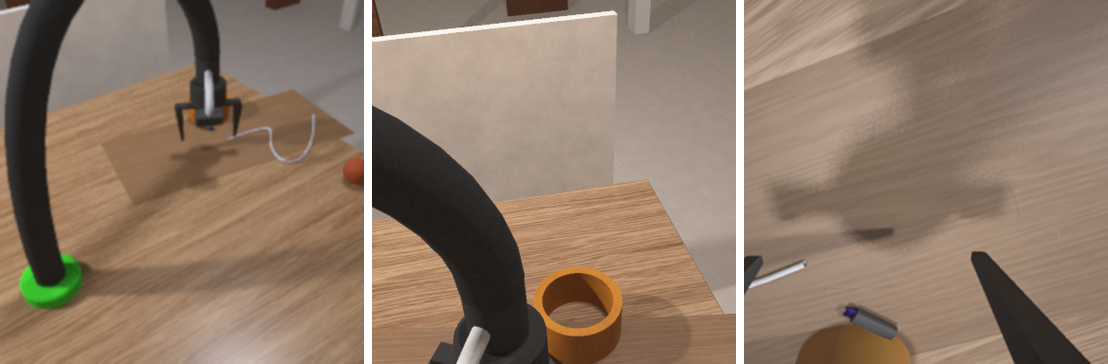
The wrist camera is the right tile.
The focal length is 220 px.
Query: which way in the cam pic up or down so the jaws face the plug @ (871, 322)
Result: down
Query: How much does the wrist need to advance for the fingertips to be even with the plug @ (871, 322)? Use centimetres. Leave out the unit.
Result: 2.2
